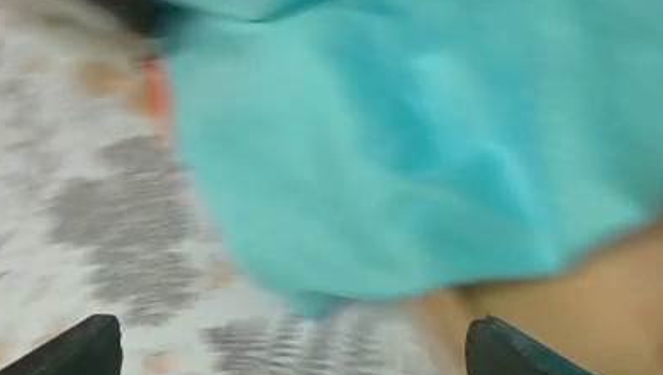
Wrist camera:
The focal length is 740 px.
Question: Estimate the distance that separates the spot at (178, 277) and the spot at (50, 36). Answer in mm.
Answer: roughly 219 mm

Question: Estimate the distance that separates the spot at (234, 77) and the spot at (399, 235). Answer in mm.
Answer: roughly 140 mm

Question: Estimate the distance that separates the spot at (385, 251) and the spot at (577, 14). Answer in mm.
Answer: roughly 130 mm

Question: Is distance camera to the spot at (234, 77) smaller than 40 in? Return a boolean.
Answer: true

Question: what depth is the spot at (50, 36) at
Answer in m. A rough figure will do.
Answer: roughly 0.51 m

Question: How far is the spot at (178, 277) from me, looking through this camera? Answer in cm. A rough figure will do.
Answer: roughly 40 cm

